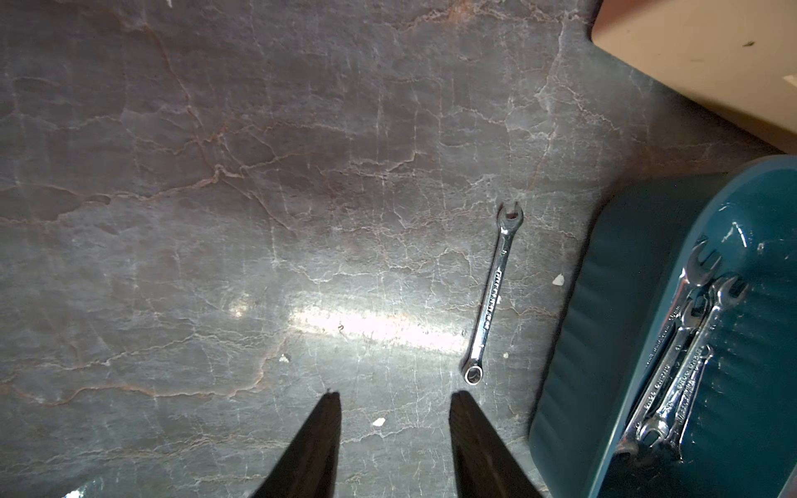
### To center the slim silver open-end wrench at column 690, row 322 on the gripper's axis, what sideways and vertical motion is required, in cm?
right 23.6cm; down 6.3cm

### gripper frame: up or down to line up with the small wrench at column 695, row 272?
down

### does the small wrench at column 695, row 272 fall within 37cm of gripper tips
yes

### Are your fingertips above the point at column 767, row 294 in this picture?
no

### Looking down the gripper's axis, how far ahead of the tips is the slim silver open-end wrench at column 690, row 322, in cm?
11.1cm

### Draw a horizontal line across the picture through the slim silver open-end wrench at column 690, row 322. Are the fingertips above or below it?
below

